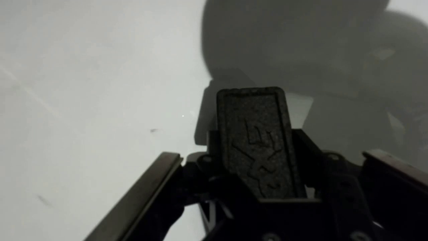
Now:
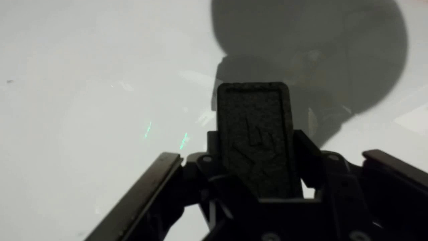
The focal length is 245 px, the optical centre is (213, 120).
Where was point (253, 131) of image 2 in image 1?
moved
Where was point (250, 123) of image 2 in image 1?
moved
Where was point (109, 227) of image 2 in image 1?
on the gripper
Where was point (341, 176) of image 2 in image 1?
on the gripper
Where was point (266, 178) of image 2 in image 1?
moved
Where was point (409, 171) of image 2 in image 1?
on the gripper
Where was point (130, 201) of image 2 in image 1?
on the gripper
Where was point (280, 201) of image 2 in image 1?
on the gripper
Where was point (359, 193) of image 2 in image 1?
on the gripper
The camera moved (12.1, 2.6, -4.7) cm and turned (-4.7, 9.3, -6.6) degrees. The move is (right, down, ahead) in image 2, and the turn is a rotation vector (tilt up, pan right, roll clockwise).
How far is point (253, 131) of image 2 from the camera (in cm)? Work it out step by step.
Same point in image 1: it moved, so can't triangulate
Depth by eye ≈ 15.5 cm
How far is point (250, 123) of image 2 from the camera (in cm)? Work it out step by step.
Same point in image 1: it moved, so can't triangulate
Depth by eye ≈ 15.7 cm
